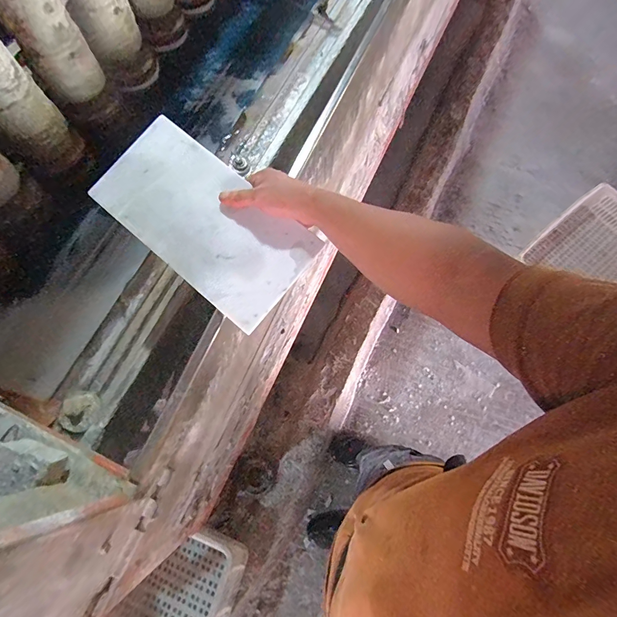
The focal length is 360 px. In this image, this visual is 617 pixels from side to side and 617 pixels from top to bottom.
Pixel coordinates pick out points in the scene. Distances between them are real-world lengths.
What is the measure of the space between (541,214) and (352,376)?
114.1 cm

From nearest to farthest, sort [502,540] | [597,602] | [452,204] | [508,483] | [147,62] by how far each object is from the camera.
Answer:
[597,602] < [502,540] < [508,483] < [147,62] < [452,204]

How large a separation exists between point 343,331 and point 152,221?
896 mm

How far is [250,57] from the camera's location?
97.5cm

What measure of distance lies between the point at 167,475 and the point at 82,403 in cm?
28.9

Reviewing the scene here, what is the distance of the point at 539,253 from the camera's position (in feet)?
4.98

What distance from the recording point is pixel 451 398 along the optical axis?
1338 mm

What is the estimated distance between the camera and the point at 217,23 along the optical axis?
0.93 meters

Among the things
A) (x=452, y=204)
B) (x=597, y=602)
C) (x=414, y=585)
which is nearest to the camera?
(x=597, y=602)

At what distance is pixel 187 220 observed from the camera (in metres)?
0.51

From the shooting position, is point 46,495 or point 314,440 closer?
point 46,495

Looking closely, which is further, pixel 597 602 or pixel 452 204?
pixel 452 204

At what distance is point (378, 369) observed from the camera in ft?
4.49

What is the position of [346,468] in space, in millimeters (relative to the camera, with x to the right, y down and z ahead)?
(128, 544, 1238)

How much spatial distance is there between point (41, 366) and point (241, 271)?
0.54m

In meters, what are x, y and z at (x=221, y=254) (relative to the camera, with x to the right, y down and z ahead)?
(-0.119, -0.074, 0.498)

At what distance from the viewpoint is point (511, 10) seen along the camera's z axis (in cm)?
186.9

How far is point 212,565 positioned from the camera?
40.89 inches

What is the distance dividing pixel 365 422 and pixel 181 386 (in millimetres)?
972

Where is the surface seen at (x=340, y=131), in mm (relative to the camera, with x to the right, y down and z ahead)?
(61, -337, 691)

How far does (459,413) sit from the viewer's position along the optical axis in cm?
131.5

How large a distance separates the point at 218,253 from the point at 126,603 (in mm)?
1159

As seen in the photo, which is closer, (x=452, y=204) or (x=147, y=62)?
(x=147, y=62)
